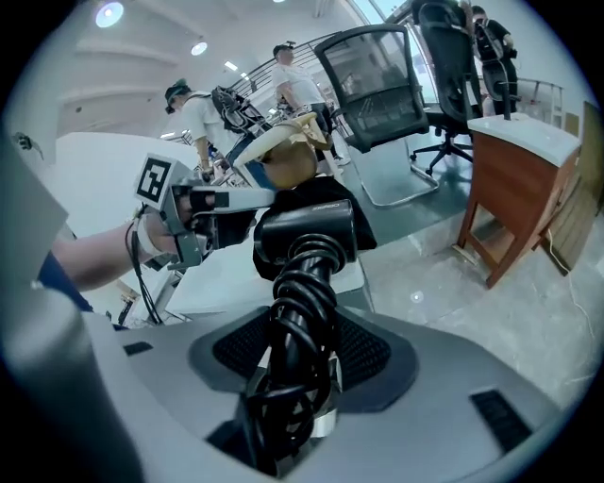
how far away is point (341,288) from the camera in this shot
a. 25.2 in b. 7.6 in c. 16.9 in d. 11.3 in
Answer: b
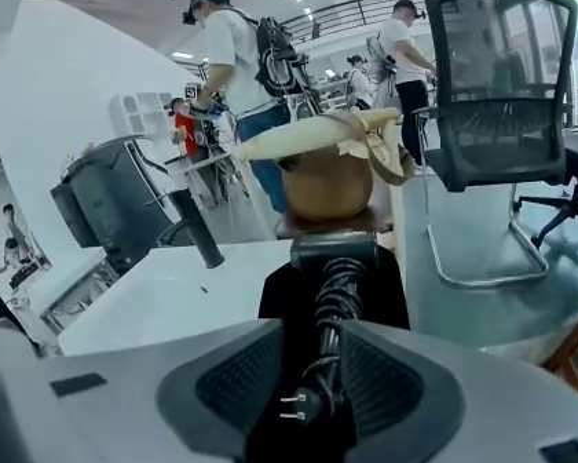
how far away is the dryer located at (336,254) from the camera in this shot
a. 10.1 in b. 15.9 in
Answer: a
